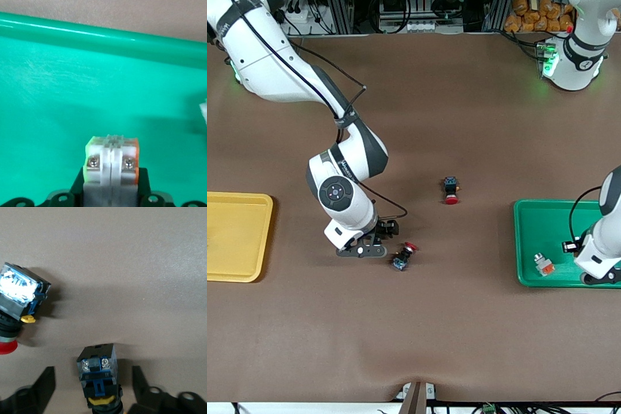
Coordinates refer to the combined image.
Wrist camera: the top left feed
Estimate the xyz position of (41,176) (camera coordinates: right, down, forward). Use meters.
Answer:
(-0.063, 0.075, 0.245)

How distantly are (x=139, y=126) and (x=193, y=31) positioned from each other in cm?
9.2

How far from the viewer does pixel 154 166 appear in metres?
0.21

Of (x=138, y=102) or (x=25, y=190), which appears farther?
(x=25, y=190)

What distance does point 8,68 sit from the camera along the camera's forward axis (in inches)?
8.52

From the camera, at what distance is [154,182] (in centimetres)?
22.0

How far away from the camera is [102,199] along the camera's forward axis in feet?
0.43

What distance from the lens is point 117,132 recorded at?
0.698 ft

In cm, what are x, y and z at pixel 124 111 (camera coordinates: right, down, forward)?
(1.9, 0.7, 20.5)

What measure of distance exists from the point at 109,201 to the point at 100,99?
0.318 feet

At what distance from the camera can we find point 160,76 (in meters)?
0.19

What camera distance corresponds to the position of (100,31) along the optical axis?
0.16 metres

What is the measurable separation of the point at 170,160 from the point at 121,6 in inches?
5.54

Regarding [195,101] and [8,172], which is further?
[8,172]

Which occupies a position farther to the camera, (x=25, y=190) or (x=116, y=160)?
(x=25, y=190)

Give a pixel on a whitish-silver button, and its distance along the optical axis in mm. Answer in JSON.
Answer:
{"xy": [113, 157], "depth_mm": 131}

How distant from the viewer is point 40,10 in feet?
0.64

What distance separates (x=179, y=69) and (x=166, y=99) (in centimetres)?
2.7

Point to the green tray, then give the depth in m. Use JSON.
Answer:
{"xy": [24, 105], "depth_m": 0.225}
